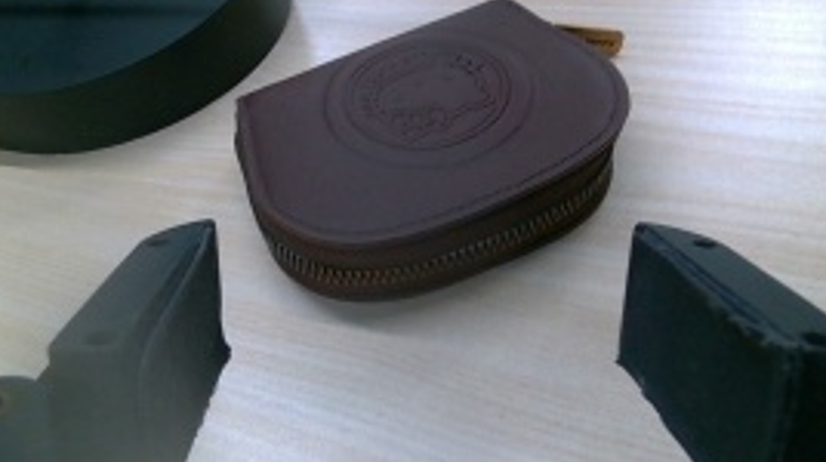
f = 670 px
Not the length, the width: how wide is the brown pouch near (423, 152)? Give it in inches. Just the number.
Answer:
4
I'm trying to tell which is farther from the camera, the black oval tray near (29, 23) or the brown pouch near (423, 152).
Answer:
black oval tray
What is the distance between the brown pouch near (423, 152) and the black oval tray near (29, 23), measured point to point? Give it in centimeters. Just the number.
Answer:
24
